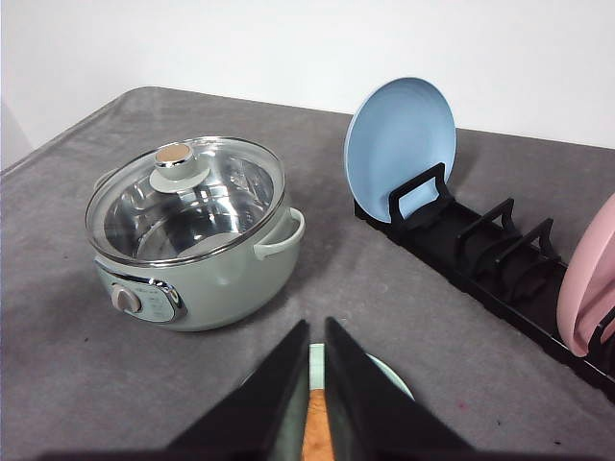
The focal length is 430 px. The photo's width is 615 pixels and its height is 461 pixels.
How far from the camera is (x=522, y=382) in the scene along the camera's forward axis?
45.7 cm

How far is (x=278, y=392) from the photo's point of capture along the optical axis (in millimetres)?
84

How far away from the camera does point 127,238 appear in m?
0.552

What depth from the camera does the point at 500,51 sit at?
718mm

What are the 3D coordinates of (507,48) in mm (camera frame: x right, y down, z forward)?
(312, -294, 710)

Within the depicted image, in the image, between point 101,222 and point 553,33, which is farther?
point 553,33

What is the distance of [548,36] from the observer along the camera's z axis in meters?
0.675

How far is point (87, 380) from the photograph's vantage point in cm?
50.8

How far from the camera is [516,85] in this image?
0.741 m

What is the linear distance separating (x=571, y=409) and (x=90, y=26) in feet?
4.017

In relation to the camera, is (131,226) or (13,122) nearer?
(131,226)

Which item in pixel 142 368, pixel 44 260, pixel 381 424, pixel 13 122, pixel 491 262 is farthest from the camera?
pixel 13 122

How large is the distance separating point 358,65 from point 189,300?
0.579 m

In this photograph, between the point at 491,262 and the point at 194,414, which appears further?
the point at 491,262

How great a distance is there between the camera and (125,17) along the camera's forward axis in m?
1.006

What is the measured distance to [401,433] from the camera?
7.1 centimetres

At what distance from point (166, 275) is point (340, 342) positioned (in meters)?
0.377

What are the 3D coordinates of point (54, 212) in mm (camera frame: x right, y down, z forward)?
(-451, -28, 754)

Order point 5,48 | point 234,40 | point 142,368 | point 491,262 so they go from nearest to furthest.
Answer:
point 142,368
point 491,262
point 234,40
point 5,48

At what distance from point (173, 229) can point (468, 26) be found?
568 millimetres

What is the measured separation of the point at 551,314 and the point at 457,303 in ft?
0.335

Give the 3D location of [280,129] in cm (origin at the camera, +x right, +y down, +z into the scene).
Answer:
(-7.3, -20.5, 89.0)

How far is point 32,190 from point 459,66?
2.648ft
